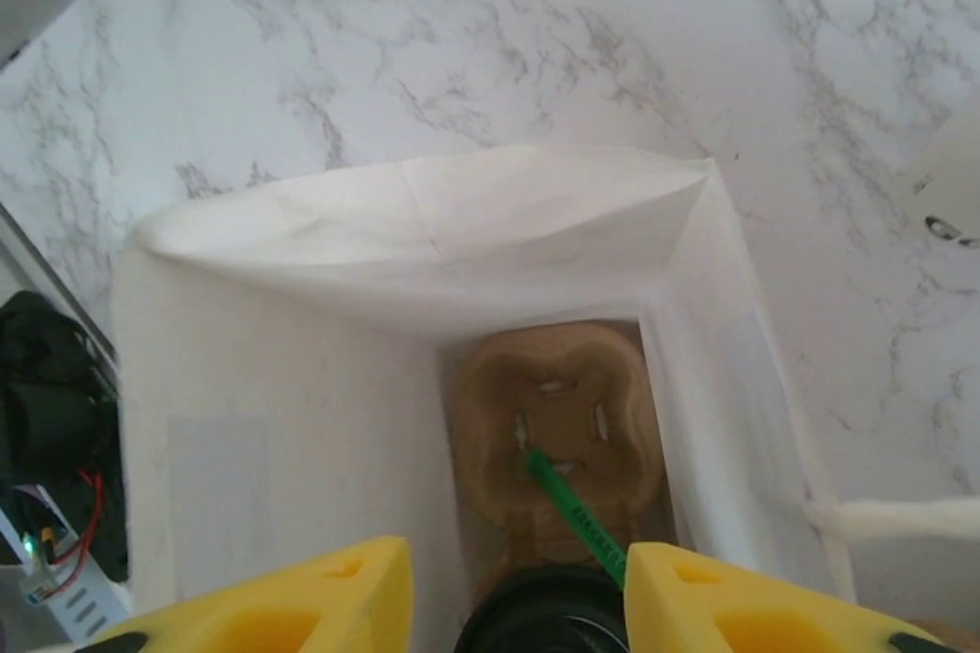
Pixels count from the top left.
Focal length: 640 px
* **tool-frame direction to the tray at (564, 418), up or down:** down
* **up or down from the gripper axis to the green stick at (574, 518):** down
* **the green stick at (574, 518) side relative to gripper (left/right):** right
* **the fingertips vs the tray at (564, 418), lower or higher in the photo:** lower
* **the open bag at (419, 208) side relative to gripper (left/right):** left
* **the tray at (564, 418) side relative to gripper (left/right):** right
